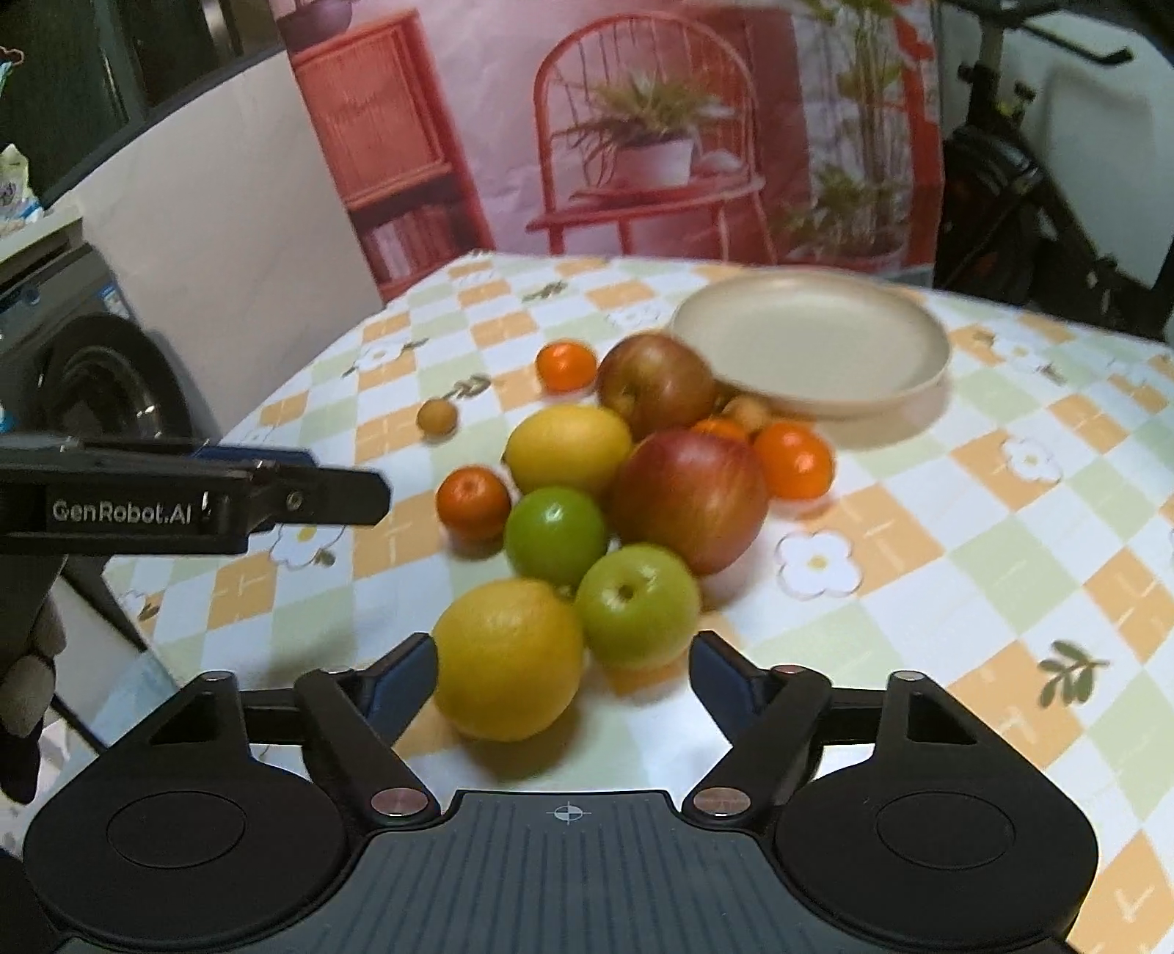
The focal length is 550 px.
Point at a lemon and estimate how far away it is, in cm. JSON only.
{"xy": [507, 641], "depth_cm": 17.7}
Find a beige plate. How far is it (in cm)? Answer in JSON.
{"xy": [825, 343], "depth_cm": 35.2}
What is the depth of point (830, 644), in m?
0.205
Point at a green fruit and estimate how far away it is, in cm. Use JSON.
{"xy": [556, 531], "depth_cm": 23.1}
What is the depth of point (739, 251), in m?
0.956
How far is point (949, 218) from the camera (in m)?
0.952
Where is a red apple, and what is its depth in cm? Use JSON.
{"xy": [690, 492], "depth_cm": 21.2}
